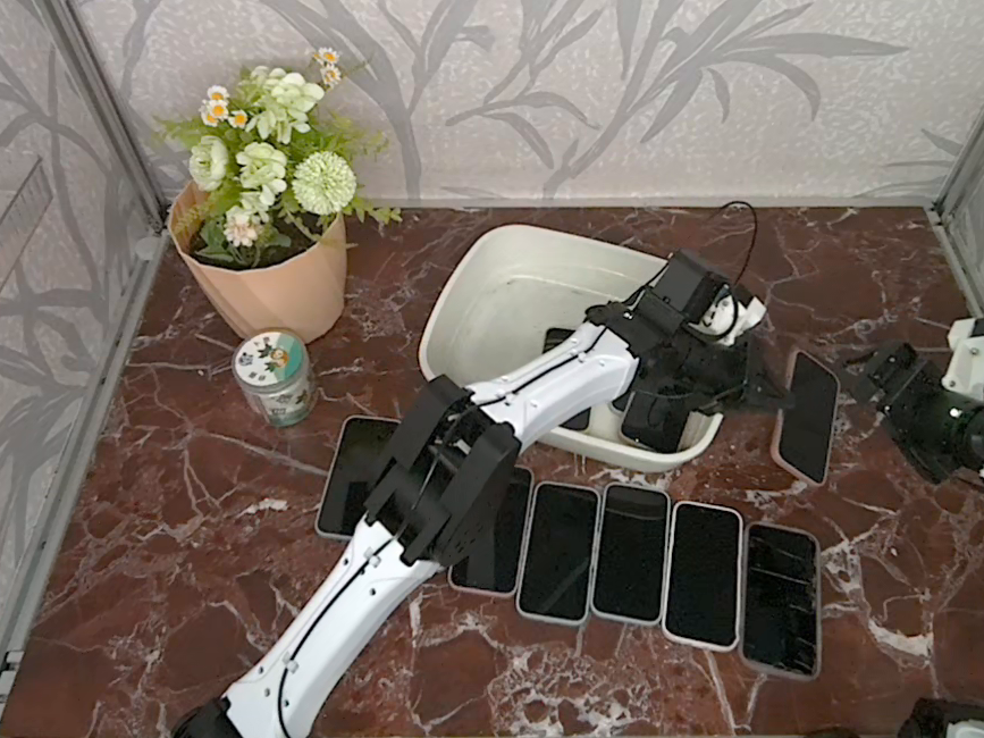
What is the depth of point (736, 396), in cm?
87.8
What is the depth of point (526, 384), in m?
0.690
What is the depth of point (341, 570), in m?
0.665
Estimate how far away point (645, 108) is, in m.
1.152
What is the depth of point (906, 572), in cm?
88.7
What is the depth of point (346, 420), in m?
0.992
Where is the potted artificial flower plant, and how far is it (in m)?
(260, 227), 0.951 m
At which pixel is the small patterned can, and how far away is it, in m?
(274, 370), 0.949 m
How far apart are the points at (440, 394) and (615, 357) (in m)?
0.179
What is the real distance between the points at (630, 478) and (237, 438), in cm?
46.2
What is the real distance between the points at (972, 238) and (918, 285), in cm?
17.4
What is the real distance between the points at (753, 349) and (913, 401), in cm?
17.6
